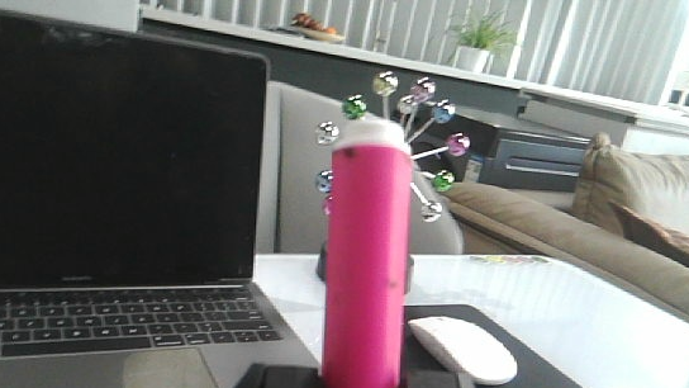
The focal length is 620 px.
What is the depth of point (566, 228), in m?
1.41
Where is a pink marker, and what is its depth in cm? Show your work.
Pixel: (366, 263)
Edges: (323, 363), (399, 366)
Size in pixels = √((399 − 323)² + (366 − 363)²) = 76 px
Actual size ≈ 1.4 cm
Distance from the camera = focal length × actual size ÷ size in pixels = 620 × 1.4 ÷ 76 = 11.4 cm
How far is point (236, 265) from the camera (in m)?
0.58
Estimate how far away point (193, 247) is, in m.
0.56
